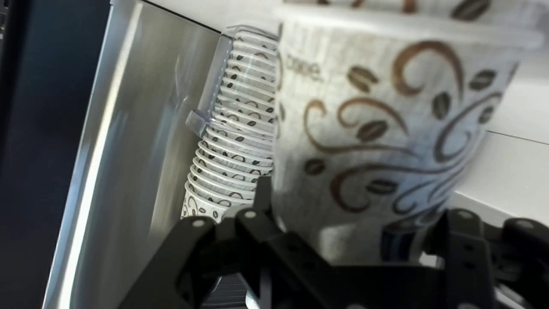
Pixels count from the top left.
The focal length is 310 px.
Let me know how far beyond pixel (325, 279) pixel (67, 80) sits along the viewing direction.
~24.7 cm.
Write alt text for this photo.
A black gripper holds patterned paper cups in front of a long stack of similar cups.
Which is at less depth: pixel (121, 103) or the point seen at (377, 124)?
The point seen at (377, 124).
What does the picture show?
It shows a close-up of coffee-bean-patterned paper cups in a black gripper, with more stacked cups behind.
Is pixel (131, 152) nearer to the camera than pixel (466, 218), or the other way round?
Pixel (466, 218).
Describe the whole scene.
A black gripper at the bottom of the view holds white paper cups printed with brown swirls and coffee beans. Behind them, a stack of similar cups sits by a clear plastic piece, next to a shiny metallic panel. The left edge is dark, and pale surfaces fill the right side.
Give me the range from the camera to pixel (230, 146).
~31.8 cm.
